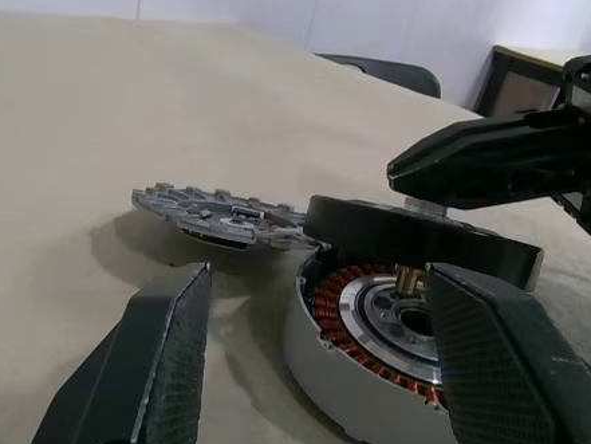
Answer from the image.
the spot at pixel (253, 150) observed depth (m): 0.37
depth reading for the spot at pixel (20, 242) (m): 0.21
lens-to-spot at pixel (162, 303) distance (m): 0.08
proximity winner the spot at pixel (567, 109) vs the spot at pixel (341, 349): spot at pixel (341, 349)
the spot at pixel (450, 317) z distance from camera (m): 0.09
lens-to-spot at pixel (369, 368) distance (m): 0.15
